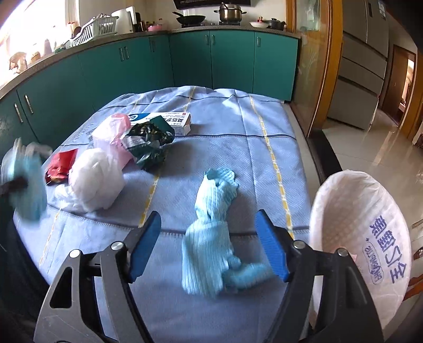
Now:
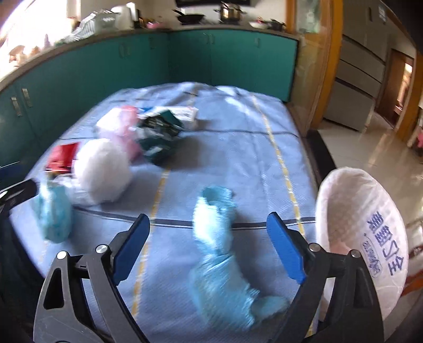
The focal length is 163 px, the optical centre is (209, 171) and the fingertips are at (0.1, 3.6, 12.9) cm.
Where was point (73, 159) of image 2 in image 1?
[72, 166]
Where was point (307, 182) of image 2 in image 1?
[302, 188]
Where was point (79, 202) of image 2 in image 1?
[75, 209]
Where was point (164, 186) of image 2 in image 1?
[154, 194]
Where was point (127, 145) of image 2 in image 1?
[118, 152]
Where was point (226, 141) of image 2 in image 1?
[218, 146]
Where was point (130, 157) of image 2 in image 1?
[122, 165]
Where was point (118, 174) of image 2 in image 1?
[111, 181]
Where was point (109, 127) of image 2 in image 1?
[102, 135]
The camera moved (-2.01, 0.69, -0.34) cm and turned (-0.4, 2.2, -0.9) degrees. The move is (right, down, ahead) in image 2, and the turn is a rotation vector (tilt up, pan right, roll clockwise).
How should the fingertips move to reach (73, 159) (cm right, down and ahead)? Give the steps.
Same point in image 1: (72, 166)
Lens distortion: too large to triangulate
Depth: about 20.4 cm
Right of the camera: about -23.1 cm
Down from the camera: about -2.0 cm
Offset = (right, down, depth) - fingertips = (-23.1, -2.0, 20.4) - (0.1, 3.6, 12.9) = (-23.2, -5.6, 7.5) cm
Between the fingers? no
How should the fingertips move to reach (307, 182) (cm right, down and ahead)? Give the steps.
Same point in image 1: (302, 188)
Lens distortion: too large to triangulate
Depth: about 19.1 cm
Right of the camera: about 13.2 cm
Down from the camera: about 1.5 cm
Offset = (right, down, depth) - fingertips = (13.2, 1.5, 19.1) - (0.1, 3.6, 12.9) = (13.1, -2.1, 6.2) cm
Between the fingers? no
